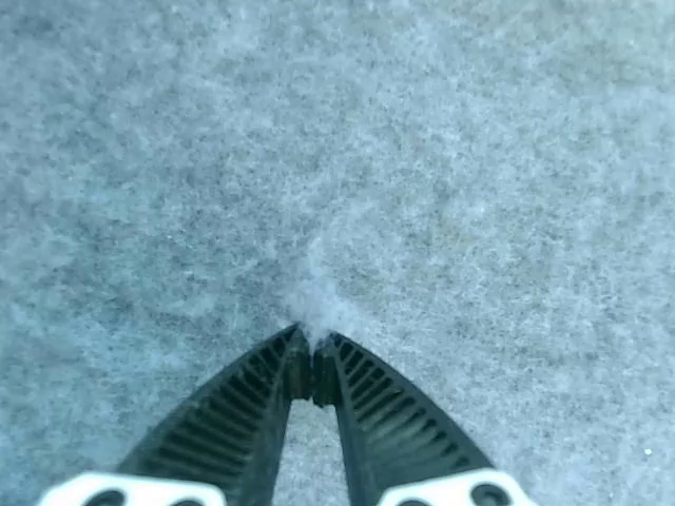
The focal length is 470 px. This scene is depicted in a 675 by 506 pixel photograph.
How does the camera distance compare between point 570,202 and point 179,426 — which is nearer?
point 179,426

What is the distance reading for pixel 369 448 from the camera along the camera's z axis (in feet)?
0.276

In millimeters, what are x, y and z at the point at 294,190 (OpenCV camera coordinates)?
(-16, -19, 140)

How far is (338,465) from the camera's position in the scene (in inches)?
5.17

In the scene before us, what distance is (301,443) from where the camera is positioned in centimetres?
13.0

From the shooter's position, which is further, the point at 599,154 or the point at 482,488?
the point at 599,154

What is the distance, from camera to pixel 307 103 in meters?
0.143

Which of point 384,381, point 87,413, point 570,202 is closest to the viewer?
point 384,381

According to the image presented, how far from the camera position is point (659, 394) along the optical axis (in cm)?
14.9

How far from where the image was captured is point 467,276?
0.144 m

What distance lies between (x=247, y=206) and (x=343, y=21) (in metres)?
0.065

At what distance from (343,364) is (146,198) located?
74 millimetres

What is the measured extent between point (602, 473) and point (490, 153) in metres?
0.103

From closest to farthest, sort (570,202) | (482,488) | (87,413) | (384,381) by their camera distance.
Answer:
1. (482,488)
2. (384,381)
3. (87,413)
4. (570,202)

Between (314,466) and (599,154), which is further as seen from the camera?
(599,154)

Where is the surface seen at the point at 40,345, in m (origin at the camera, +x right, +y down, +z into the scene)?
(-0.082, 0.024, 0.127)

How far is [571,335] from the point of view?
147mm

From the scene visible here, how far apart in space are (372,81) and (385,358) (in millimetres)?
84

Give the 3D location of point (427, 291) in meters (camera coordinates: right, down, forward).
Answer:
(0.024, 0.011, 0.142)

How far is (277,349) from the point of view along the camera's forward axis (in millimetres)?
116

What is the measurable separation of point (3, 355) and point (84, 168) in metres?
0.054

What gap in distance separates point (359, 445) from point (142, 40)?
12.7cm

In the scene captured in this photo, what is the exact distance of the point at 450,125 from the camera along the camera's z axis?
14.9cm
